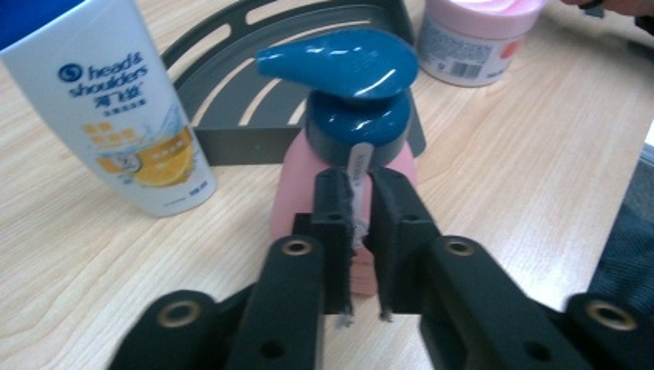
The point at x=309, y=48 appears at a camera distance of nine centimetres.
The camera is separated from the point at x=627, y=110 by thirty centimetres.
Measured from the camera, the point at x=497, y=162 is twenty-six centimetres away.
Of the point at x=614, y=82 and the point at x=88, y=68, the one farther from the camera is the point at x=614, y=82.
